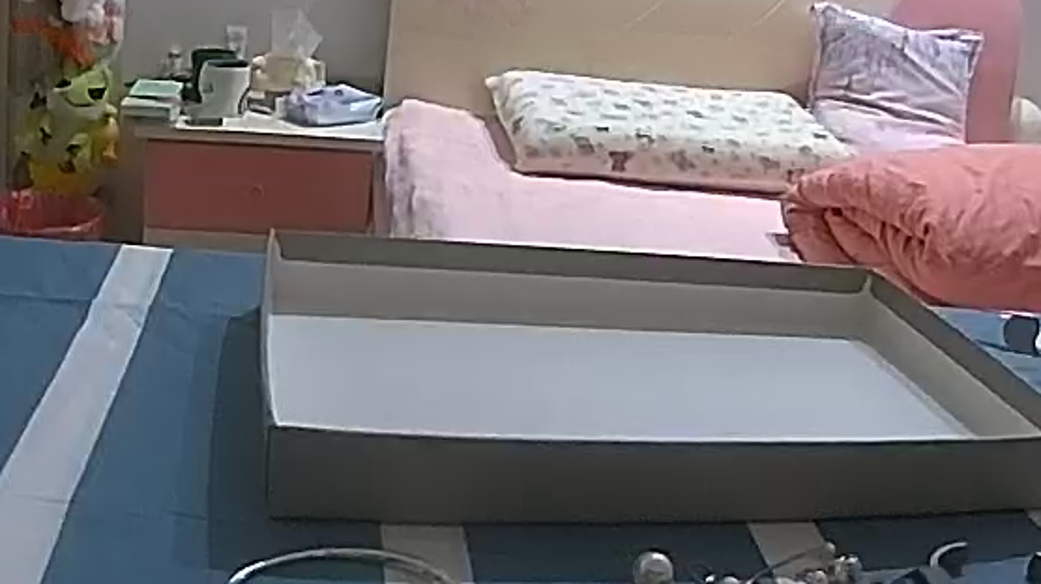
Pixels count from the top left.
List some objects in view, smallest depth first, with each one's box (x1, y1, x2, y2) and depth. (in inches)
- white patterned pillow: [487, 71, 850, 193]; 81.9 in
- red nightstand: [110, 114, 382, 249]; 85.9 in
- white patterned pillow: [809, 2, 983, 152]; 92.2 in

